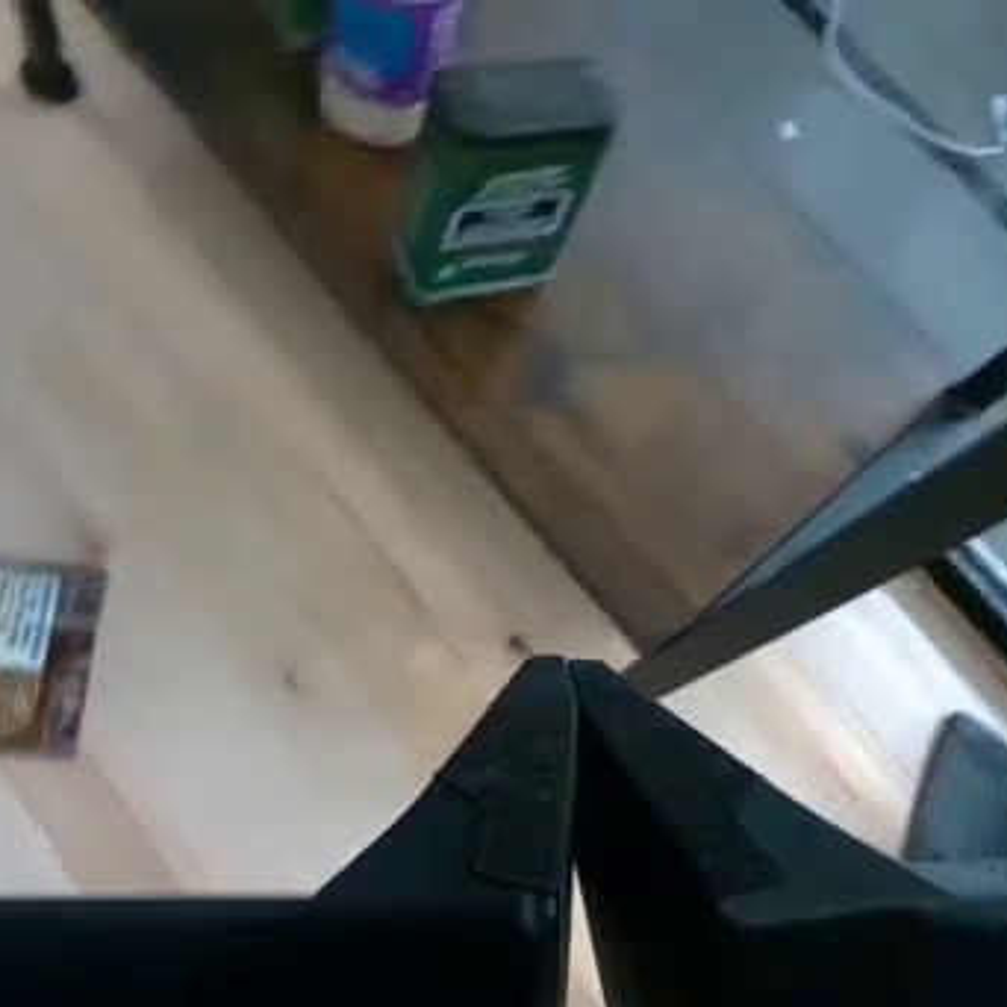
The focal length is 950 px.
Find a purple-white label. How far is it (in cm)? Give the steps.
Location: (381, 63)
Opposite edges: (328, 53), (446, 53)
Size in pixels = 446 - 328 = 118 px
Actual size ≈ 4.3 cm
Depth = focal length × actual size / size in pixels = 950 × 4.3 / 118 = 34.6 cm
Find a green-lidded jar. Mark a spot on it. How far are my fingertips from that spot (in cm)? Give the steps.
Where the fingertips would meet: pixel (566, 694), depth ≈ 10.9 cm
Green-lidded jar: pixel (516, 136), depth ≈ 29.2 cm
Forward = object depth - fingertip depth = 29.2 - 10.9 = 18.3 cm
Right of the fingertips ≈ 0.3 cm
Down from the fingertips ≈ -14.1 cm
Distance = √(forward² + right² + down²) = √(18.3² + 0.3² + (-14.1)²) = 23.1 cm
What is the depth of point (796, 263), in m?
0.404
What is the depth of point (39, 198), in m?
0.465
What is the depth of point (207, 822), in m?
0.378
